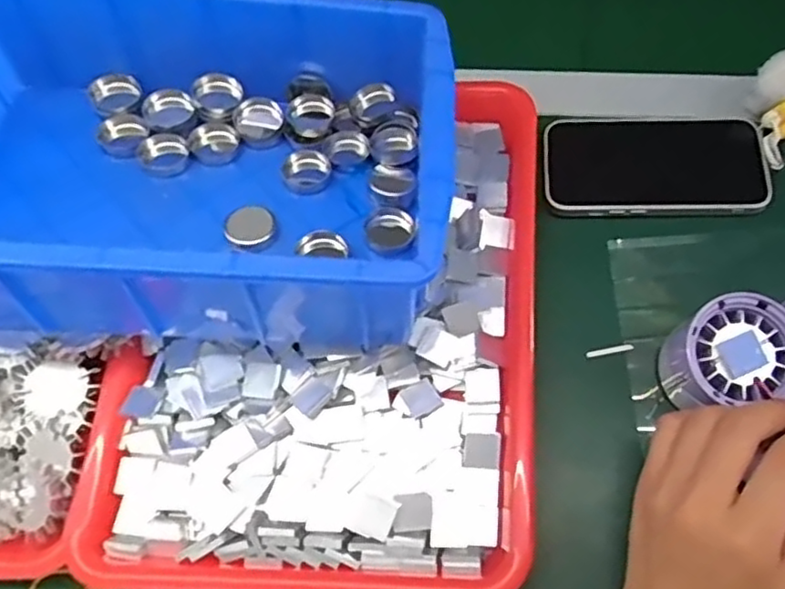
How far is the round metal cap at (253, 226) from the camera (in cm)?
39.1
